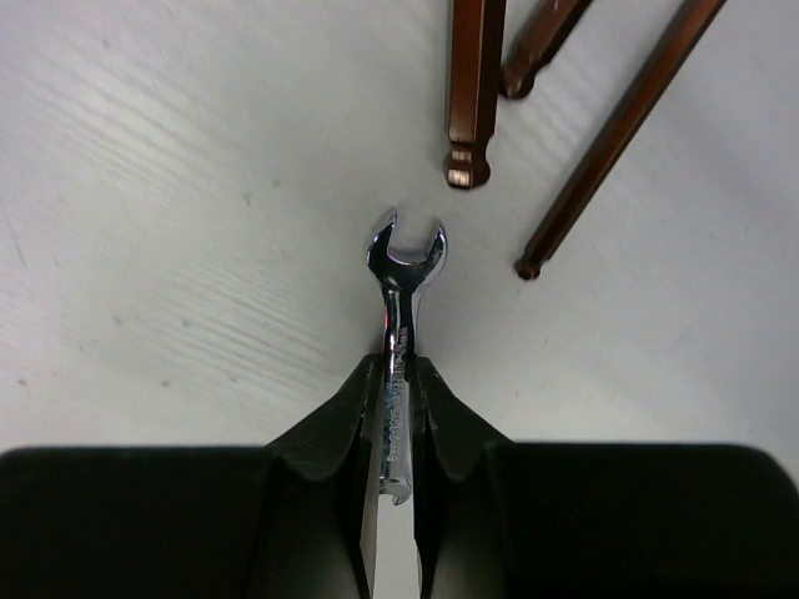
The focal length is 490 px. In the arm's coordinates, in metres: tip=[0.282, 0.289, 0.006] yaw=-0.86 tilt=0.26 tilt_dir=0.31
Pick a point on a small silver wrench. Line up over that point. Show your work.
Small silver wrench: at (402, 287)
Spot straight below the gripper: (395, 366)
Offset right in the image ~ 0.003 m
Offset up in the image ~ 0.029 m
Image right, in the arm's axes = (cos(yaw), sin(yaw)) = (cos(-0.86), sin(-0.86)) = (0.652, -0.758)
Image up, in the arm's axes = (-sin(yaw), cos(yaw)) = (0.758, 0.652)
Move = offset right * image right + offset up * image up = 0.003 * (0.652, -0.758) + 0.029 * (0.758, 0.652) = (0.024, 0.017) m
New position = tip + move = (0.282, 0.289) + (0.024, 0.017) = (0.306, 0.306) m
Distance to move = sqrt(0.024**2 + 0.017**2) = 0.029 m
Already lined up (within 0.02 m)? 0.029 >= 0.02, so no
